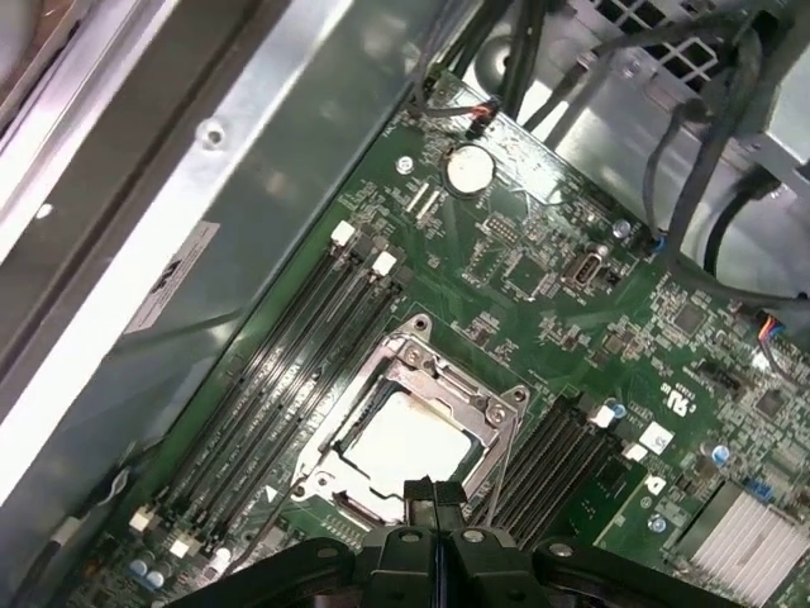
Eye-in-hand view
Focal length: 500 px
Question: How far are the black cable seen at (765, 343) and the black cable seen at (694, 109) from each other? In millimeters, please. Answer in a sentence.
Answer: The straight-line distance between the black cable seen at (765, 343) and the black cable seen at (694, 109) is 117 millimeters.

